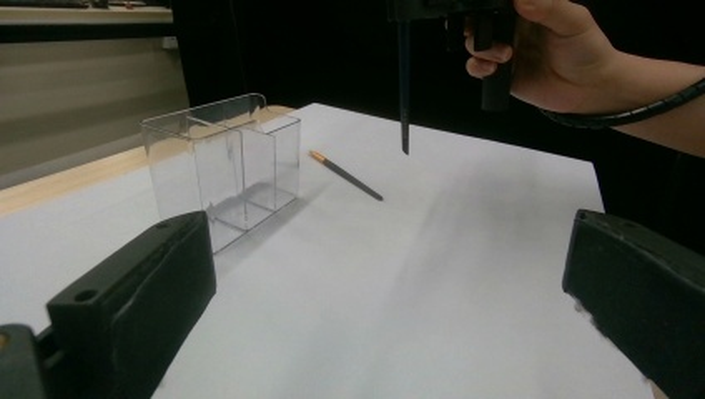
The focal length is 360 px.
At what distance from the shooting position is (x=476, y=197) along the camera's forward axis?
424 mm

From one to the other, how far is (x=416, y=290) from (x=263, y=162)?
0.167 meters

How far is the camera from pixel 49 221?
31.5 centimetres

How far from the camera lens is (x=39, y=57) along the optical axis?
46.74 inches

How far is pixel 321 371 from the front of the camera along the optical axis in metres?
0.213

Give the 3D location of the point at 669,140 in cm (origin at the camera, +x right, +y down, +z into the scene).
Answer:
(28.1, -5.3, 31.8)

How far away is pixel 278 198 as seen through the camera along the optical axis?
35.4cm

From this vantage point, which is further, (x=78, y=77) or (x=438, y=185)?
(x=78, y=77)

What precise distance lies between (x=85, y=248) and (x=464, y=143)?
1.669ft

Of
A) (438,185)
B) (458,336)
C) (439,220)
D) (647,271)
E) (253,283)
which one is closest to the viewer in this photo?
(647,271)

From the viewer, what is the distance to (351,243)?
0.326 meters

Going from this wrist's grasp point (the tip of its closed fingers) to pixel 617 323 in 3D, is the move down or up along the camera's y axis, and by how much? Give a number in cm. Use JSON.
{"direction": "down", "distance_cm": 1.8}

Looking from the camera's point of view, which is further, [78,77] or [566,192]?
[78,77]

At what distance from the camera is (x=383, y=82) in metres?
1.056

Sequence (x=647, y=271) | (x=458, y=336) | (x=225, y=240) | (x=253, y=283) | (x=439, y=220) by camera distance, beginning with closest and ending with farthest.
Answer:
(x=647, y=271) < (x=458, y=336) < (x=253, y=283) < (x=225, y=240) < (x=439, y=220)

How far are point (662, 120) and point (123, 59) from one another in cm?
167.5

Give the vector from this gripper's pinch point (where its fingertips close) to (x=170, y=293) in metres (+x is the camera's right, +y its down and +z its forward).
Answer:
(-0.045, 0.011, -0.043)

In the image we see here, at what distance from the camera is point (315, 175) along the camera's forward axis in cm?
44.0

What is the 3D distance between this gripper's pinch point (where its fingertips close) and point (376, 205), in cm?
27.5

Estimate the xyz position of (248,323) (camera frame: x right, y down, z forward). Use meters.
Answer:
(-0.069, 0.082, 0.239)

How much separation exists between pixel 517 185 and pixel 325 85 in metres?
0.873

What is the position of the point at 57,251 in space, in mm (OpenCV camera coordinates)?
(-234, 41, 283)

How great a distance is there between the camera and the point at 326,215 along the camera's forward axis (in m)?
0.363

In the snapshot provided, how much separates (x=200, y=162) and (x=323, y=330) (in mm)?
145

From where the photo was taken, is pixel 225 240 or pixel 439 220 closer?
pixel 225 240

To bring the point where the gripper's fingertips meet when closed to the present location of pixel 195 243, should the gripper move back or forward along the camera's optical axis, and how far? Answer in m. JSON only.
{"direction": "back", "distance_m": 0.034}

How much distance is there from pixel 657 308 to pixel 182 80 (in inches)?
74.32
